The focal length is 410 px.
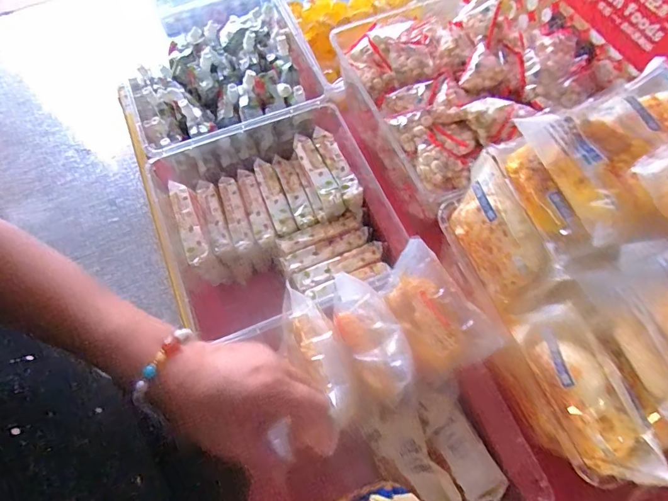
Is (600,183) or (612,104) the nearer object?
(600,183)

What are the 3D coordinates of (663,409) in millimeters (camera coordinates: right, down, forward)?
(241, 117, 300)

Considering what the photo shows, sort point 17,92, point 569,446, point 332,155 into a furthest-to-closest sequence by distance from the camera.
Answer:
point 17,92
point 332,155
point 569,446

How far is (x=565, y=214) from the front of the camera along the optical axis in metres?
0.348

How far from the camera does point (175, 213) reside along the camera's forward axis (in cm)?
60.8

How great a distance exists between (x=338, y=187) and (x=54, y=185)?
1412 millimetres

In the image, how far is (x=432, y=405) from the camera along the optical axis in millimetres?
518

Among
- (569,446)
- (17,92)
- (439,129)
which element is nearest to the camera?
(569,446)

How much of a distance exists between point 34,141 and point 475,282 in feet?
5.964

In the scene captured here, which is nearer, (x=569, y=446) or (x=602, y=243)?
(x=602, y=243)

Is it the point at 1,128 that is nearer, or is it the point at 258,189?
the point at 258,189

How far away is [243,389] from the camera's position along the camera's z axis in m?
0.292

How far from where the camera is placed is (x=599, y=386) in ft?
1.027

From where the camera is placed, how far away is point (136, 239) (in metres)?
1.480

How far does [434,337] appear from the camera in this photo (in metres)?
0.445

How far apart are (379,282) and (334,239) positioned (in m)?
0.133

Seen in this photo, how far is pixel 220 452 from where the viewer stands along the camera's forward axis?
29.7 centimetres

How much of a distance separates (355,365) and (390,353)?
0.137ft

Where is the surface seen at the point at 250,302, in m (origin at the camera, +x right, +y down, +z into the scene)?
(-0.138, 0.086, 0.678)

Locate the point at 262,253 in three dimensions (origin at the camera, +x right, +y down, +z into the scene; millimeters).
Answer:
(-114, 4, 649)

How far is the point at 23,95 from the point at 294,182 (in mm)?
1582

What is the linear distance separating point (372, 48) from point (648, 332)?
48.5 cm

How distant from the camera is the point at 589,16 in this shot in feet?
1.656
